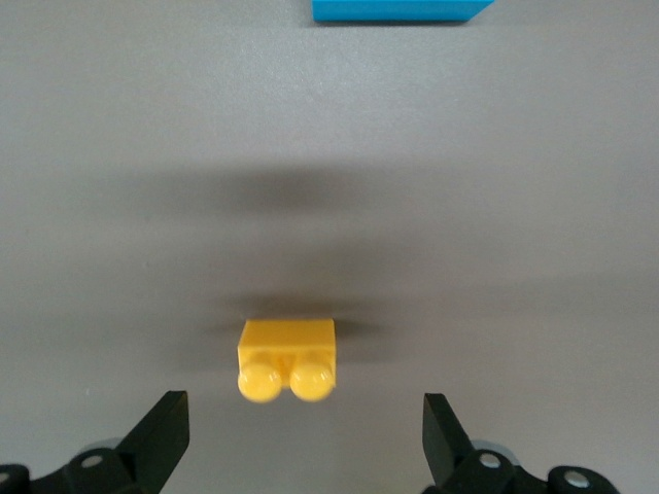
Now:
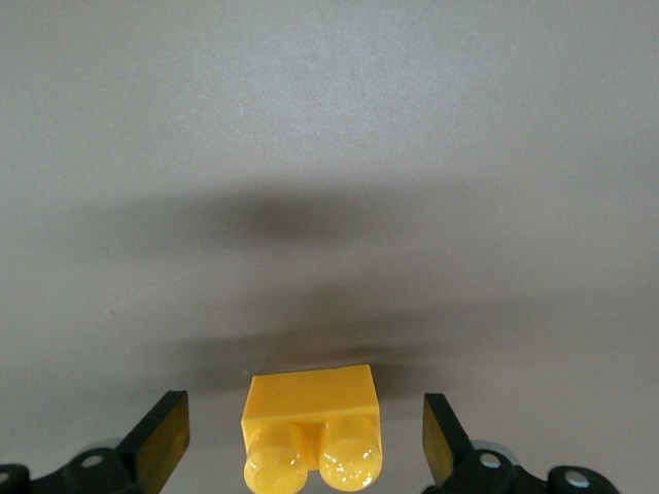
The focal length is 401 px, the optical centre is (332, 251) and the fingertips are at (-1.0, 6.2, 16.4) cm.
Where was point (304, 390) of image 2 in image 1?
[283, 332]
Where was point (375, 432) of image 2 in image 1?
[331, 362]
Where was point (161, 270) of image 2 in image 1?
[183, 233]
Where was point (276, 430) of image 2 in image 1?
[261, 356]
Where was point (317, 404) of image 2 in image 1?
[292, 341]
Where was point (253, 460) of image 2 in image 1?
[244, 374]
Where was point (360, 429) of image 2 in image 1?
[321, 359]
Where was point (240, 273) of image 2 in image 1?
[244, 240]
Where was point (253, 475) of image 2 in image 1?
[244, 384]
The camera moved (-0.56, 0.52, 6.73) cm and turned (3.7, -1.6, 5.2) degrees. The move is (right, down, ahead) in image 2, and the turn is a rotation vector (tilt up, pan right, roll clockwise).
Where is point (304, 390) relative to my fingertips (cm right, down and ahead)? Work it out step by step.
Match in image 1: (283, 332)
Lens distortion: small
Without the rotation = (283, 332) rotated by (-3.7, 1.6, -5.2) degrees = (302, 363)
Shift in y = 363 − 390 = -27 px
Pixels from centre = 363 − 251 = 112 px
Depth = (focal length × move down − pixels from centre × move ahead) / shift = (401 × 0.52 − 112 × 6.73) / (-27) = (208.52 − 753.76) / (-27) = -545.24 / (-27) = 20.2 cm
Right of the camera = (x − centre x) × depth / focal length = (304 − 332) × 20.2 / 401 = -1.4 cm
Down from the camera = (y − centre y) × depth / focal length = (390 − 251) × 20.2 / 401 = 7.0 cm
Offset = (right, down, depth) − fingertips = (-1.4, 7.0, 20.2) − (-1.0, 6.2, 16.4) = (-0.4, 0.8, 3.8) cm
Between the fingers? no
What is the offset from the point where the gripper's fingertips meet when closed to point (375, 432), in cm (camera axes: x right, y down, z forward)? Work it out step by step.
Match in image 1: (331, 362)
Lens distortion: small
Without the rotation = (331, 362) rotated by (-3.7, 1.6, -5.2) degrees = (354, 390)
Shift in y = 390 − 432 = -42 px
Pixels from centre = 390 − 251 = 139 px
Depth = (focal length × move down − pixels from centre × move ahead) / shift = (401 × 0.52 − 139 × 6.73) / (-42) = (208.52 − 935.47) / (-42) = -726.95 / (-42) = 17.3 cm
Right of the camera = (x − centre x) × depth / focal length = (375 − 332) × 17.3 / 401 = 1.9 cm
Down from the camera = (y − centre y) × depth / focal length = (432 − 251) × 17.3 / 401 = 7.8 cm
Offset = (right, down, depth) − fingertips = (1.9, 7.8, 17.3) − (-1.0, 6.2, 16.4) = (2.9, 1.6, 0.9) cm
Between the fingers? maybe
